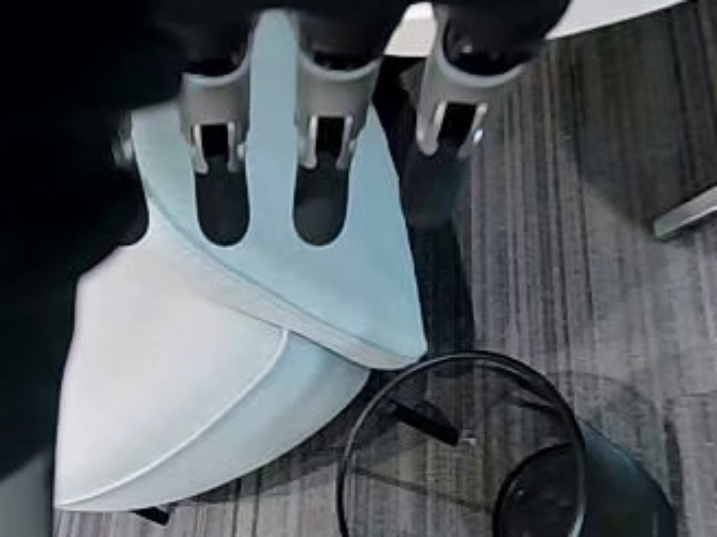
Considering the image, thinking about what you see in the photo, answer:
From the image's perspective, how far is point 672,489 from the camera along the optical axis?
69.6 cm

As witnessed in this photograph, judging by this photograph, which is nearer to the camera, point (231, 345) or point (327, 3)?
point (327, 3)

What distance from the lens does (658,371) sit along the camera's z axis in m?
0.747

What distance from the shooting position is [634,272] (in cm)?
80.0

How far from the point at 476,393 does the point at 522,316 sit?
0.324 ft

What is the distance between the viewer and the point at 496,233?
90.8 centimetres

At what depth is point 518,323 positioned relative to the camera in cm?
84.1

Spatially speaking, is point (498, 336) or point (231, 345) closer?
point (231, 345)

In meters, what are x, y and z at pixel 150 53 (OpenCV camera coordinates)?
(-0.019, -0.020, 0.064)

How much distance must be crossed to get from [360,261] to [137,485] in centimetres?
34.3

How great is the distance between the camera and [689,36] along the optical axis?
2.879ft

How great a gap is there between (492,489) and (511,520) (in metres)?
0.039

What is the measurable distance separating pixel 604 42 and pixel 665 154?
17.8cm

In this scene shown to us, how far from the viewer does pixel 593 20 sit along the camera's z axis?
0.845 ft

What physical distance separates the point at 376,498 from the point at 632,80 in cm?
55.1

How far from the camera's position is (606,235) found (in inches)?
32.77

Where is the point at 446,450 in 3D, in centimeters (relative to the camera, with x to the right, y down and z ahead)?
(10.1, 21.1, 82.2)

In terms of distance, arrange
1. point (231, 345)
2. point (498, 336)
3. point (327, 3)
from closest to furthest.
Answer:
1. point (327, 3)
2. point (231, 345)
3. point (498, 336)

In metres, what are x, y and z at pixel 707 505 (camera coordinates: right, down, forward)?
(0.302, 0.214, 0.677)

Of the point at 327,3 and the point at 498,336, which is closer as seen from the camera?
the point at 327,3

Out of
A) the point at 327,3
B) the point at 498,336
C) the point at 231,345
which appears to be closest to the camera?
the point at 327,3

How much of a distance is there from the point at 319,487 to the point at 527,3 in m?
0.873

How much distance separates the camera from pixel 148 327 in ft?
2.066
